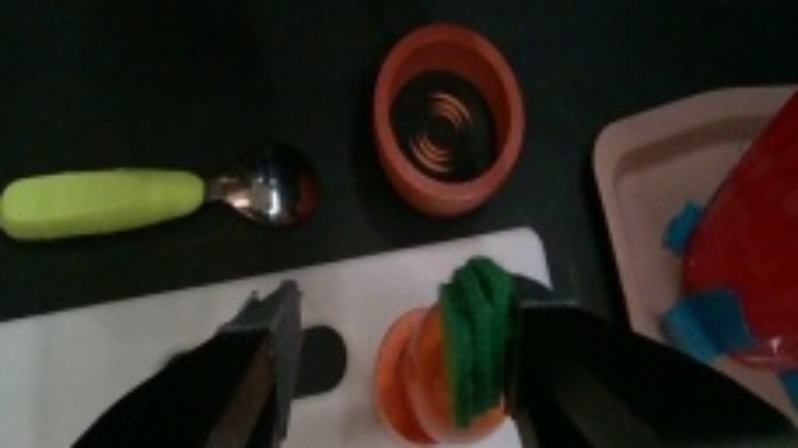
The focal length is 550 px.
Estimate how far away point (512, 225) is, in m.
0.263
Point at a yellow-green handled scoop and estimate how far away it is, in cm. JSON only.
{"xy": [274, 187], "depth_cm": 25.6}
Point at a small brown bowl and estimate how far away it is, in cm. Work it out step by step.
Position in the image: (460, 138)
Endpoints: (372, 120), (523, 120)
Size in the image = 523 − 372 = 151 px
Real size ≈ 6.7 cm
Depth = focal length × real size ÷ size in the image = 550 × 6.7 ÷ 151 = 24.4 cm
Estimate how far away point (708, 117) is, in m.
0.270
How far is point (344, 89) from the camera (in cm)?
27.7
